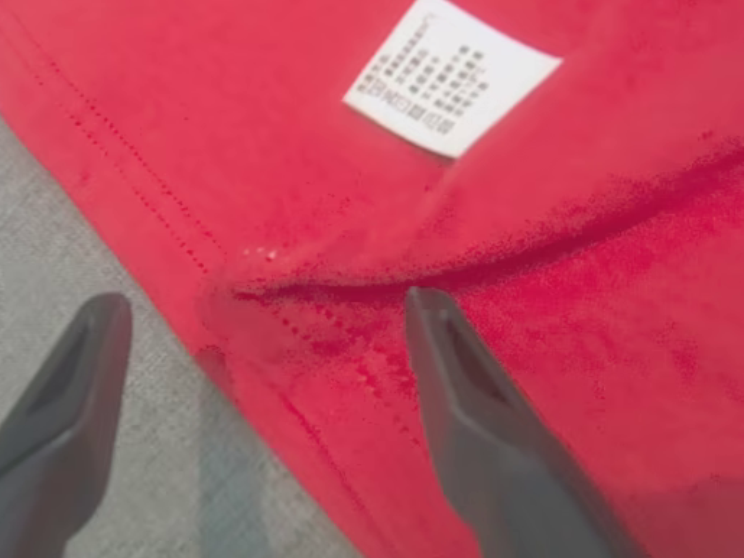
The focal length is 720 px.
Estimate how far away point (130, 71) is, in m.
0.164
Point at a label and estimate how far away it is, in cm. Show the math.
Pixel: (451, 71)
Edge pixels: (413, 143), (485, 24)
Span in pixels = sqrt((485 - 413)^2 + (143 - 24)^2) = 139 px
Actual span ≈ 2.5 cm
Distance from the camera = focal length * actual span / span in pixels = 720 * 2.5 / 139 = 12.9 cm
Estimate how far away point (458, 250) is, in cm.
11.3
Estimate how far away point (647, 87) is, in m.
0.109
